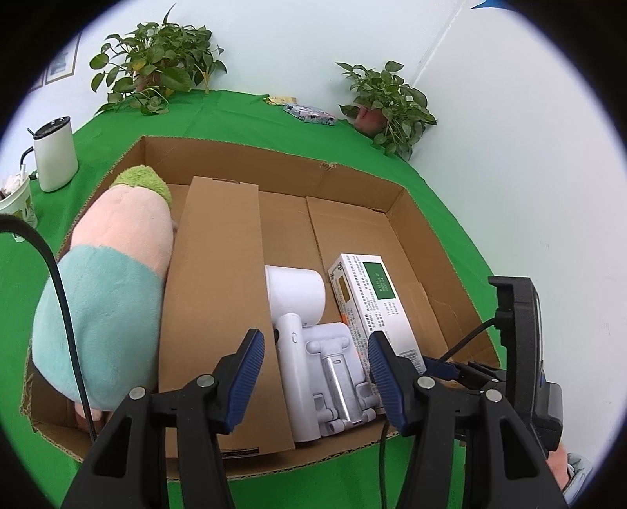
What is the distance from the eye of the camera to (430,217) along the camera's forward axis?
2.052 ft

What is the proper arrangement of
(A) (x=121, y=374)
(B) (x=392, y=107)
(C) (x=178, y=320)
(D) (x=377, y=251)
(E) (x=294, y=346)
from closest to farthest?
(A) (x=121, y=374) → (C) (x=178, y=320) → (E) (x=294, y=346) → (D) (x=377, y=251) → (B) (x=392, y=107)

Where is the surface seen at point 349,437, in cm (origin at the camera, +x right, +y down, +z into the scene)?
(3.0, 15.0, 17.9)

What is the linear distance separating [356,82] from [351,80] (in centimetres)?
8.9

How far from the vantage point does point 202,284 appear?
0.17 meters

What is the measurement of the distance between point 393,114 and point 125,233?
1.02 meters

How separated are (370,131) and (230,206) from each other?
94.5 centimetres

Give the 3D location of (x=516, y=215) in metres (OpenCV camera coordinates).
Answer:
(0.611, -0.169, 0.531)

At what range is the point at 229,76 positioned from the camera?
73.5 cm

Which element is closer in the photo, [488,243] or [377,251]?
[377,251]

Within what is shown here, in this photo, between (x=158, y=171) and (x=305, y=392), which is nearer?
(x=305, y=392)

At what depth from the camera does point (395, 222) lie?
0.45m

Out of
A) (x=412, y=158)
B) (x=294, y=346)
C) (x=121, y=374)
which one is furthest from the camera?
(x=412, y=158)

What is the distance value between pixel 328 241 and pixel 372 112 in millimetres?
850

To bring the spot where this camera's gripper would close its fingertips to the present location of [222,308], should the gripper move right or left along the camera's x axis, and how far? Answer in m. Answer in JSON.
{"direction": "left", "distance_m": 0.066}

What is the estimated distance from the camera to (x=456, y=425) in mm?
64

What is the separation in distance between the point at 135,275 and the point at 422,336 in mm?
339

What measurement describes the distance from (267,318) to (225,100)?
89.1 centimetres

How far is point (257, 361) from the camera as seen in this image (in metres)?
0.10

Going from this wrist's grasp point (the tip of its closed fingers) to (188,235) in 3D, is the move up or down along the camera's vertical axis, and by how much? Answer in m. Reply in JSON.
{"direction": "up", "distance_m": 0.065}

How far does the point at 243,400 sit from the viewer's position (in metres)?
0.08

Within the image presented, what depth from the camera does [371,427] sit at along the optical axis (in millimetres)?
197

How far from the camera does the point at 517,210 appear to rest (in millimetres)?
528

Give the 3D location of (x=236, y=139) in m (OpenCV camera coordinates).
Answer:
(-0.188, -0.312, 0.486)

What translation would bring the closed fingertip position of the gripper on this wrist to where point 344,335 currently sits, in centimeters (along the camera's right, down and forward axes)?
(3.0, 3.3, 11.6)

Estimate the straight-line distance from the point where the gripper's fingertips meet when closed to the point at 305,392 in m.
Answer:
0.08

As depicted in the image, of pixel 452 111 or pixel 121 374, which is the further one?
pixel 452 111
